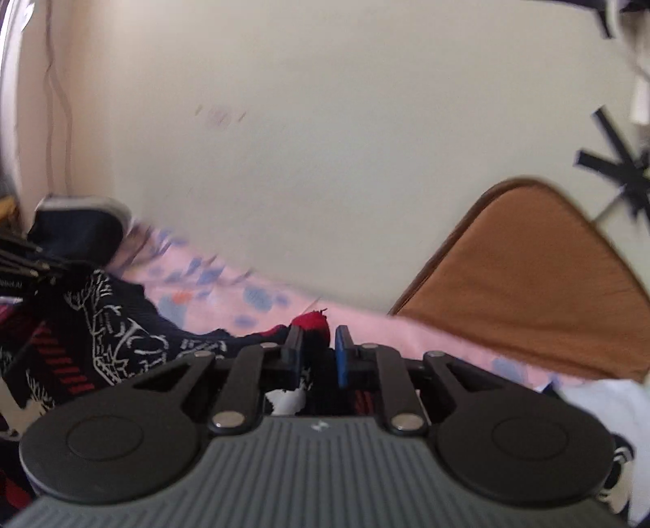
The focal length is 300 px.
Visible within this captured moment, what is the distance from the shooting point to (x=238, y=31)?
29.1 centimetres

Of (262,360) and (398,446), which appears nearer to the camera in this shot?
(398,446)

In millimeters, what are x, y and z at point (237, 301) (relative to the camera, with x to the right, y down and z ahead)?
(-86, 38, 306)

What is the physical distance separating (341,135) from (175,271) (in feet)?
0.815

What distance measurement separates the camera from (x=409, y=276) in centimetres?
32.6

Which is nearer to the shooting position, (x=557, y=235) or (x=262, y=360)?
(x=262, y=360)

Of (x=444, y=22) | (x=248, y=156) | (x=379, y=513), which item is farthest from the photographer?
(x=248, y=156)

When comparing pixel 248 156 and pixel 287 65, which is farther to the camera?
pixel 248 156

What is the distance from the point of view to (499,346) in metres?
0.271

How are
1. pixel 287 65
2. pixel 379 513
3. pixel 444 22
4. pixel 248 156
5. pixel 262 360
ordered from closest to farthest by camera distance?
pixel 379 513, pixel 262 360, pixel 444 22, pixel 287 65, pixel 248 156

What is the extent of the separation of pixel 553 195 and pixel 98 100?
2.696ft

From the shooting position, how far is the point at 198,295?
30.6cm

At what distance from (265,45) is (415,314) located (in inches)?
14.10

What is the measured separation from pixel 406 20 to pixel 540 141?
0.171m

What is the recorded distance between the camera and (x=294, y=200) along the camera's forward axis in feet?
1.167

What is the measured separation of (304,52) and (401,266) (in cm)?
26.2

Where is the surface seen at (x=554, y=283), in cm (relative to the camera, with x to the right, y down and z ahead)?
(23.4, 1.9, 23.6)

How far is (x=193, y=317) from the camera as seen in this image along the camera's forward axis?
0.901 ft

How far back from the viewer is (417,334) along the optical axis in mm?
276

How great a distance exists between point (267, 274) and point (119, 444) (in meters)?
0.321

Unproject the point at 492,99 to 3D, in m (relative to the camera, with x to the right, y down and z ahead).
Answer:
(0.157, -0.151, 0.214)

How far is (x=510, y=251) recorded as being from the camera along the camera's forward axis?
25.2 cm

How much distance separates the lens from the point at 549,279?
237 mm
